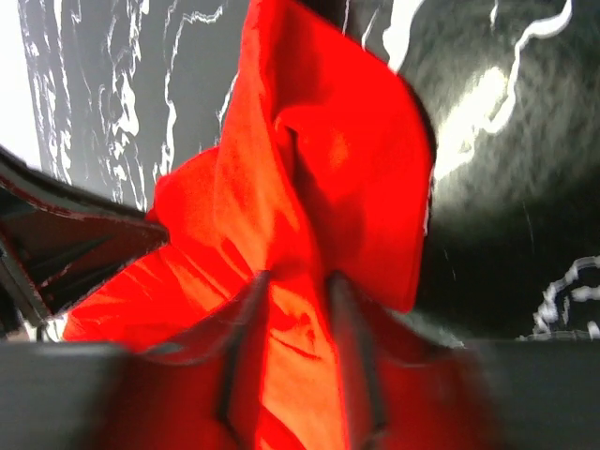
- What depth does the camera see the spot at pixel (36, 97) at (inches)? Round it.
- Approximately 16 inches
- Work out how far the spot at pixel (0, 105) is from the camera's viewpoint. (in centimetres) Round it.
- Approximately 46 centimetres
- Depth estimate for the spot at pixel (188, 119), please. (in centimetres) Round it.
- Approximately 20 centimetres
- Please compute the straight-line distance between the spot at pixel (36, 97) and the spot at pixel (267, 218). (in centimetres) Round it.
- Approximately 42 centimetres
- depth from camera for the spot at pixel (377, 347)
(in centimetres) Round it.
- Approximately 7 centimetres
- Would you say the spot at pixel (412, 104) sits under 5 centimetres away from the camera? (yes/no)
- No
